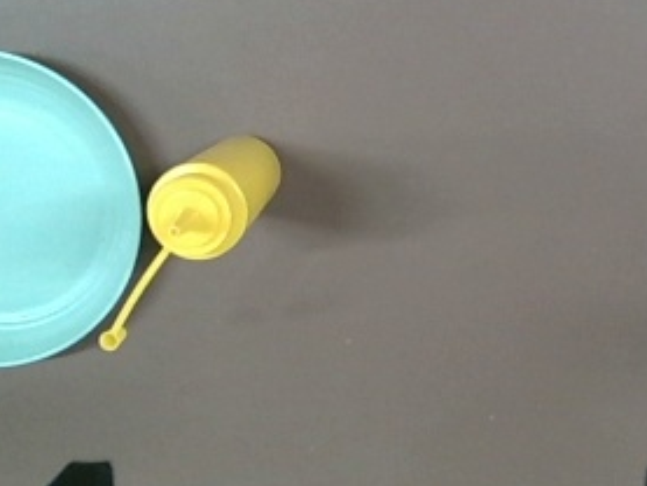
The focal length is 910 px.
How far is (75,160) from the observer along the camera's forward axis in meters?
0.586

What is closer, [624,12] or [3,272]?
[624,12]

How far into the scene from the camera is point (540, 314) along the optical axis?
0.580 m

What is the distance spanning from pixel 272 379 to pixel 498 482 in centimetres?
16.6

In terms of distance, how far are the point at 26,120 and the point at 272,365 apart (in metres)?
0.218

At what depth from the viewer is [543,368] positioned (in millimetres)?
589

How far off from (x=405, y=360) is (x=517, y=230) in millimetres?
113

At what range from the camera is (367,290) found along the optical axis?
59.0cm

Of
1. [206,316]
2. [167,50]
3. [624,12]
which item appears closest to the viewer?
[624,12]

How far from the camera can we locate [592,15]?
531 millimetres

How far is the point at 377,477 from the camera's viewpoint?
0.621 m

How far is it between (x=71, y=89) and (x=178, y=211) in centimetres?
16.2

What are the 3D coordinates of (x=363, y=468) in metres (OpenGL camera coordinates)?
(0.028, -0.149, -0.620)

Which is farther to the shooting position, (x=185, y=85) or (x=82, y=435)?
(x=82, y=435)

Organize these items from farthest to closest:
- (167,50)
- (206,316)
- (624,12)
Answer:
(206,316), (167,50), (624,12)

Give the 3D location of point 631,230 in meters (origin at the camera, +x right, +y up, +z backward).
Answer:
(0.197, 0.008, -0.560)

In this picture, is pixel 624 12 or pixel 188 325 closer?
pixel 624 12

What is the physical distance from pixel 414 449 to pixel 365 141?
8.22 inches

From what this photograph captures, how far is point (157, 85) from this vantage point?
0.574 meters

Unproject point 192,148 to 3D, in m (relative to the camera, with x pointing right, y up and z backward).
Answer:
(-0.081, 0.060, -0.581)

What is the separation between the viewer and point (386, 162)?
1.863 ft

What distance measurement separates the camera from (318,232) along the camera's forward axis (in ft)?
1.916

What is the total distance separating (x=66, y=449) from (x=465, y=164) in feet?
1.070
